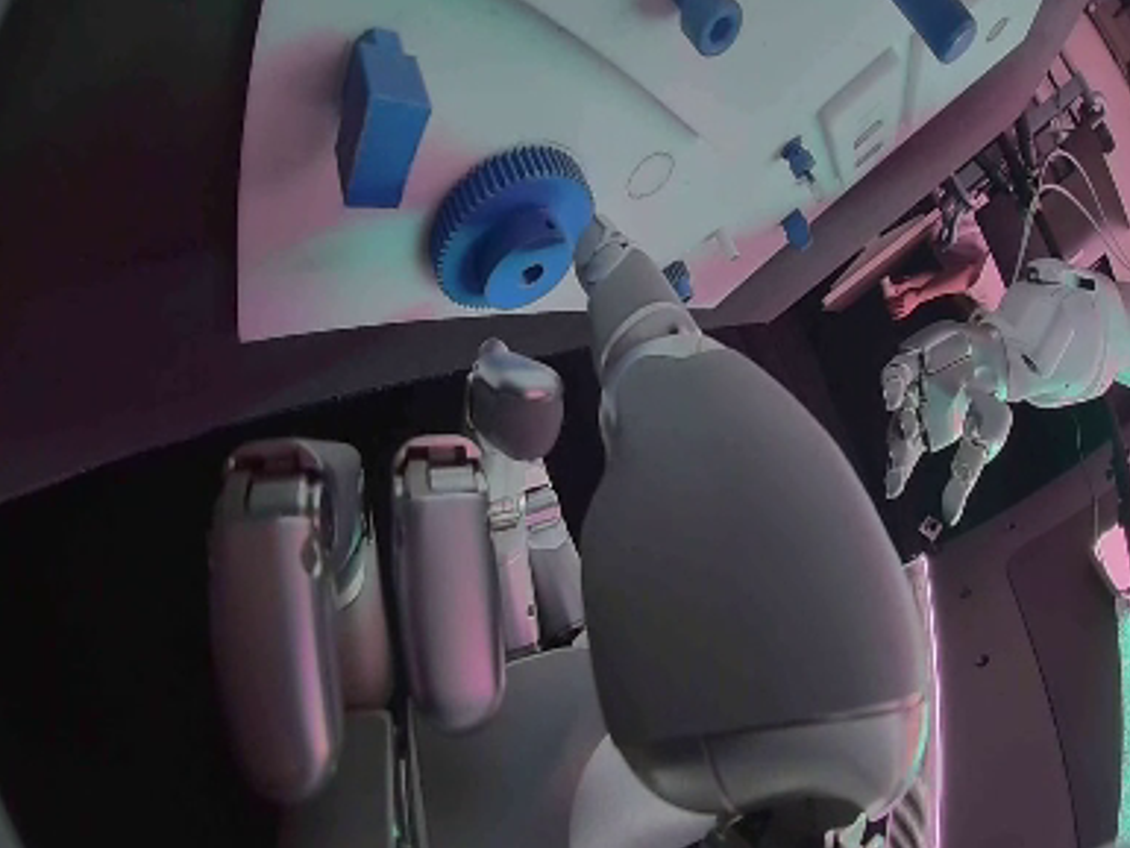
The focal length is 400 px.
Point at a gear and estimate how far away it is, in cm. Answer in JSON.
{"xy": [515, 224], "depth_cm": 11.4}
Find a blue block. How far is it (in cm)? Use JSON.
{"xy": [377, 110], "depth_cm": 5.2}
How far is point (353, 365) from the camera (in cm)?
15.5
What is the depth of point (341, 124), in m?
0.063
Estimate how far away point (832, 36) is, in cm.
10.8
